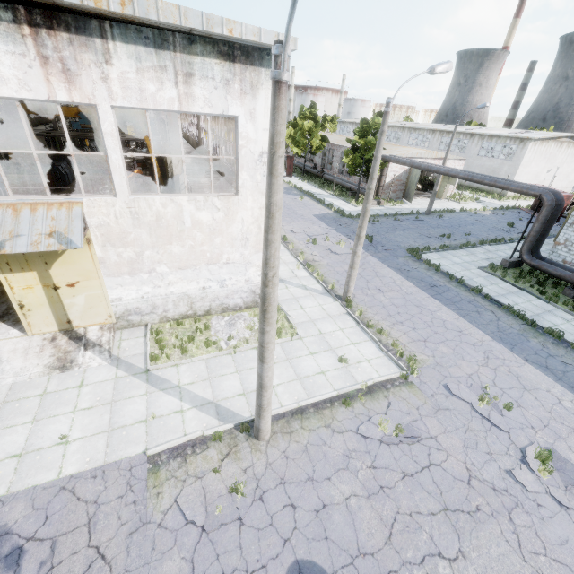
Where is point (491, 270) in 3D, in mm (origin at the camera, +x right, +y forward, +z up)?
(14163, 19922, 1152)

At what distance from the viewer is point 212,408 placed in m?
9.12

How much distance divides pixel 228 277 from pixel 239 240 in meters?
1.75

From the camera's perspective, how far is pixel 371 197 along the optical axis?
1238cm

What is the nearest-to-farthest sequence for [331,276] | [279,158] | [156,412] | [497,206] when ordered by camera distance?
[279,158] < [156,412] < [331,276] < [497,206]

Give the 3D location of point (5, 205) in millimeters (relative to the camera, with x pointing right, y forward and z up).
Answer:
(-8220, 8391, 2373)

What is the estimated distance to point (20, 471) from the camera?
7207 mm

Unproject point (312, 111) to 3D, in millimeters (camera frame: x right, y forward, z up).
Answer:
(3457, 38812, 23712)

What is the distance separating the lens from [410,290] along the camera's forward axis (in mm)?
16672

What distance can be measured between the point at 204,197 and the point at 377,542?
11159mm

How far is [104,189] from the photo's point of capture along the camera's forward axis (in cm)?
2283

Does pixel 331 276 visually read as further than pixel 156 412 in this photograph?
Yes

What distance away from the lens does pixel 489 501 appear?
292 inches

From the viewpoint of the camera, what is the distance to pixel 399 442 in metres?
8.61

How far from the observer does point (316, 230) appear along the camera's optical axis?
2419 centimetres

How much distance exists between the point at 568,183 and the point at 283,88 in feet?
213

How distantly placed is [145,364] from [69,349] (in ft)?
9.47

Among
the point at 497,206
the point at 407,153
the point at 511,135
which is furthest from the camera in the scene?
the point at 511,135

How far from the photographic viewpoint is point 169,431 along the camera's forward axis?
8.37 metres

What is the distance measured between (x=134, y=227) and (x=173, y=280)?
2.53 m

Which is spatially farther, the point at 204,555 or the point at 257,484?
the point at 257,484

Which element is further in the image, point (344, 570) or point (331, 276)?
point (331, 276)

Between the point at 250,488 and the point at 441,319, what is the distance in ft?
38.3
